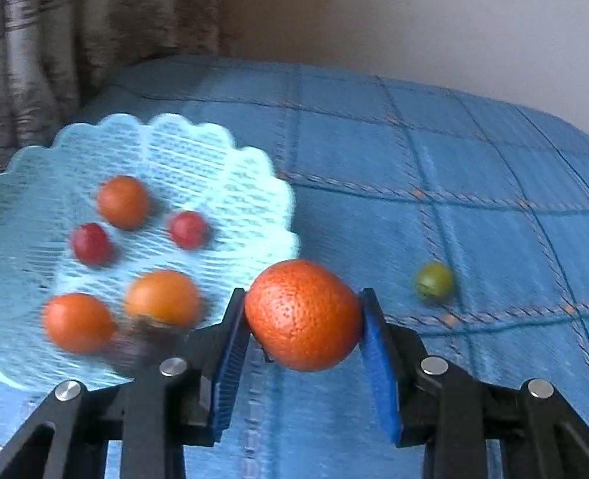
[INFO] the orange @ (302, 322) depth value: 3.9 in
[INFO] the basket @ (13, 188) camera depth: 7.9 in
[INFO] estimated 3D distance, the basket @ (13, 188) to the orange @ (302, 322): 9.2 in
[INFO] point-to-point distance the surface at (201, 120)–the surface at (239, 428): 11.5 in
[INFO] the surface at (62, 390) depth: 2.7 in
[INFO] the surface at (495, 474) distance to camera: 5.9 in
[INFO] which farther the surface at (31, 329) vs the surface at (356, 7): the surface at (356, 7)
